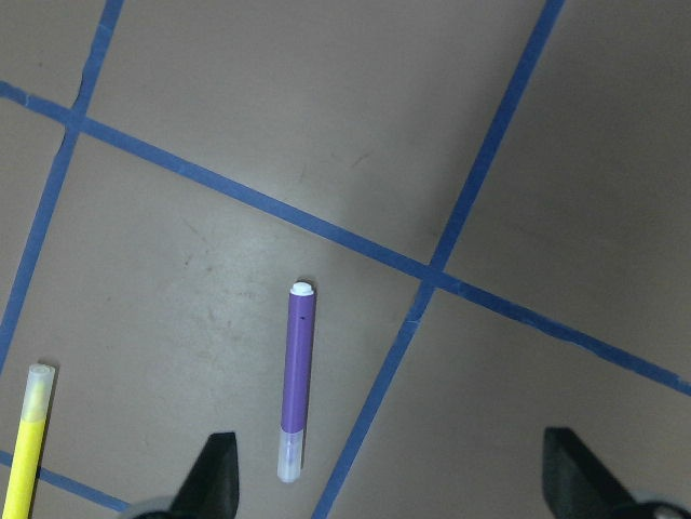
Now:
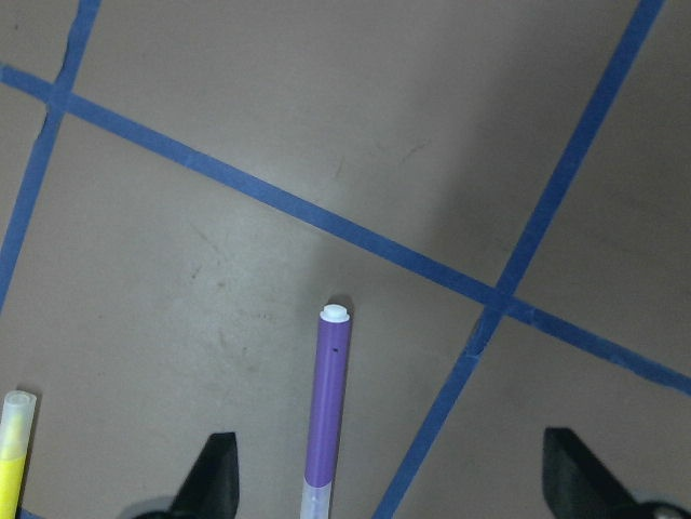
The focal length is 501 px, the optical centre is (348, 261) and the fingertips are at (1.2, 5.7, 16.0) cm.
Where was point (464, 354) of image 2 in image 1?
[407, 320]
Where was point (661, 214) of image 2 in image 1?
[554, 204]
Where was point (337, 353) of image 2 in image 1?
[304, 321]
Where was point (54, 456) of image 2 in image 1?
[69, 419]
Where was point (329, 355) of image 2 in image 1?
[298, 322]
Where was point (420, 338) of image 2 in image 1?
[371, 308]
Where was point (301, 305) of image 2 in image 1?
[275, 284]
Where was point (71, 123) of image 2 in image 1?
[85, 141]
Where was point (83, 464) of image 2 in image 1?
[94, 425]
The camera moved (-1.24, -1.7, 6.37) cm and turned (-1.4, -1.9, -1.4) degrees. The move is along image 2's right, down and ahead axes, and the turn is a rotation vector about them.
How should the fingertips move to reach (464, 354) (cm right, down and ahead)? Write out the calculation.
Match in image 1: (407, 320)
Lens distortion: small
Without the rotation = (407, 320) rotated by (1.4, 1.9, 1.4) degrees = (422, 309)
Shift in y = 309 − 354 = -45 px
Pixels from centre = 309 − 261 = 48 px
Depth = (focal length × move down − pixels from centre × move ahead) ÷ shift = (501 × (-1.7) − 48 × 6.37) ÷ (-45) = (-851.7 − 305.76) ÷ (-45) = -1157.46 ÷ (-45) = 25.7 cm
Right of the camera = (x − centre x) × depth ÷ focal length = (464 − 348) × 25.7 ÷ 501 = 6.0 cm
Down from the camera = (y − centre y) × depth ÷ focal length = (354 − 261) × 25.7 ÷ 501 = 4.8 cm
From the fingertips = (right, down, depth) − fingertips = (6.0, 4.8, 25.7) − (1.2, 5.7, 16.0) = (4.8, -0.9, 9.7) cm
If I closed now, would that point be between the fingertips? no
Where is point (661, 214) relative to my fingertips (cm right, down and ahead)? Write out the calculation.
Match in image 1: (554, 204)
Lens distortion: small
Without the rotation = (554, 204) rotated by (1.4, 1.9, 1.4) degrees = (576, 196)
Shift in x = 576 − 661 = -85 px
Pixels from centre = 576 − 348 = 228 px
Depth = (focal length × move right − pixels from centre × move ahead) ÷ shift = (501 × (-1.24) − 228 × 6.37) ÷ (-85) = (-621.24 − 1452.36) ÷ (-85) = -2073.6 ÷ (-85) = 24.4 cm
Right of the camera = (x − centre x) × depth ÷ focal length = (661 − 348) × 24.4 ÷ 501 = 15.2 cm
Down from the camera = (y − centre y) × depth ÷ focal length = (214 − 261) × 24.4 ÷ 501 = -2.3 cm
From the fingertips = (right, down, depth) − fingertips = (15.2, -2.3, 24.4) − (1.2, 5.7, 16.0) = (14.0, -8.0, 8.4) cm
If I closed now, would that point be between the fingertips? no
